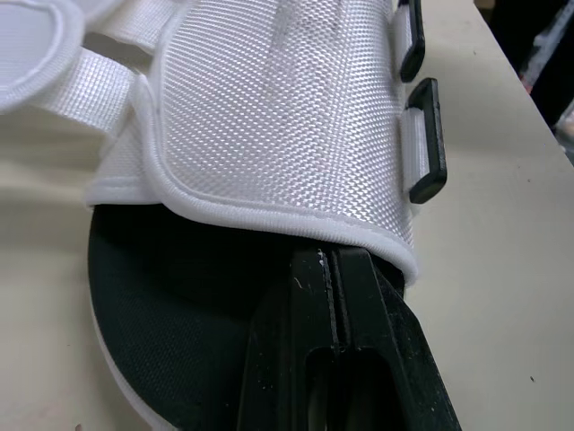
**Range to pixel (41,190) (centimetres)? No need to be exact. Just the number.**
14

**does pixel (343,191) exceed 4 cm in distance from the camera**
Yes.

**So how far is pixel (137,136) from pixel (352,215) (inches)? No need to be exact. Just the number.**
3

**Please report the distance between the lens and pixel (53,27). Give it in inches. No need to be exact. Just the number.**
4

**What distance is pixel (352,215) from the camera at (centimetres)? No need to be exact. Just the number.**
8

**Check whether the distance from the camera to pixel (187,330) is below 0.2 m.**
Yes.

